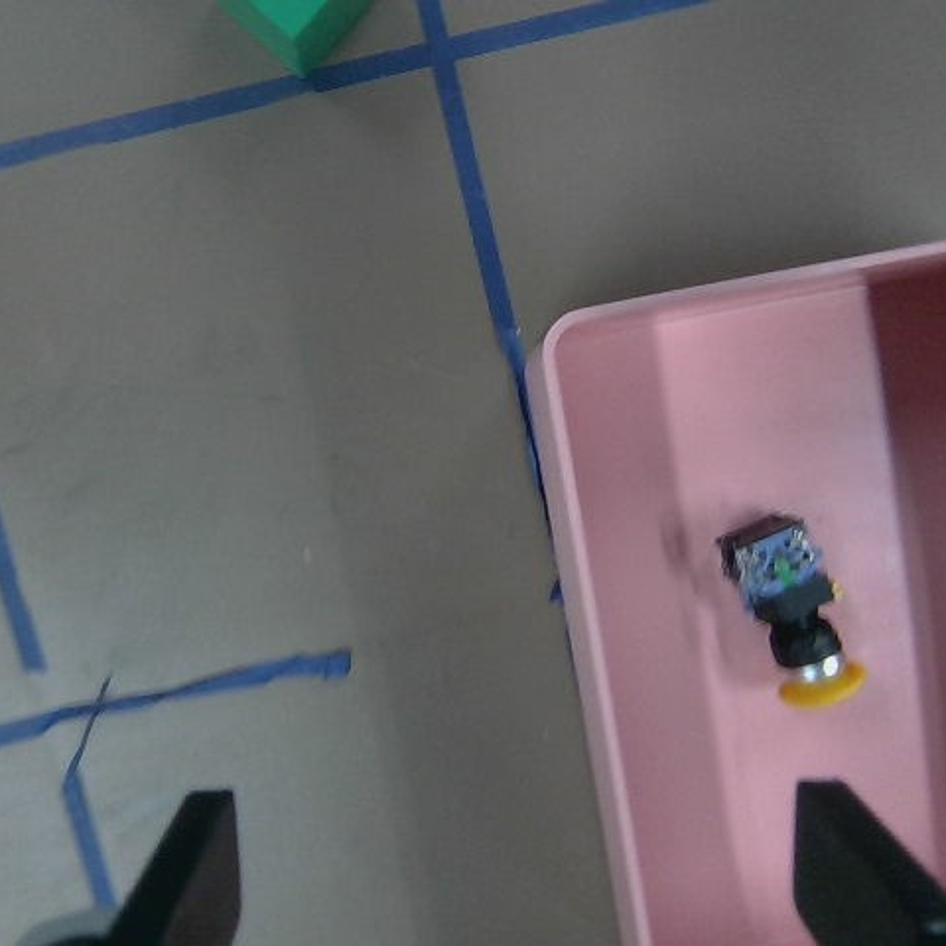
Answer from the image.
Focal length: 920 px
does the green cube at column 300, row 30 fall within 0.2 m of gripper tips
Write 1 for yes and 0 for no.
0
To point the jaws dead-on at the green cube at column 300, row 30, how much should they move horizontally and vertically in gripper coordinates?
0.065 m left, 0.202 m up
